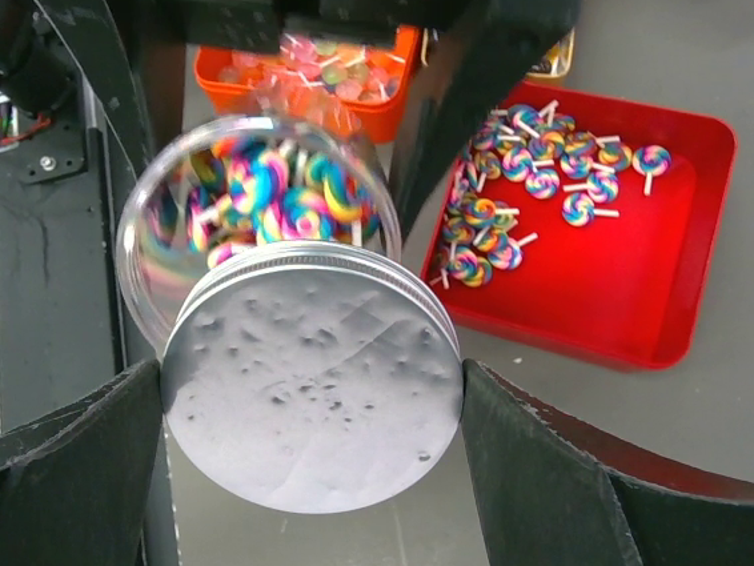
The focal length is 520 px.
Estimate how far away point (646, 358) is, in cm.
39.2
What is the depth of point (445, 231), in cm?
42.2
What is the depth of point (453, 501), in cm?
39.8
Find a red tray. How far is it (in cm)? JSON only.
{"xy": [608, 292], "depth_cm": 40.6}
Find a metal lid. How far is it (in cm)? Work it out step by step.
Pixel: (315, 392)
Opposite edges: (163, 376), (461, 376)
Span in the image = 461 − 163 = 298 px
Actual span ≈ 8.0 cm
Depth = focal length × actual span ÷ span in the image = 520 × 8.0 ÷ 298 = 14.0 cm
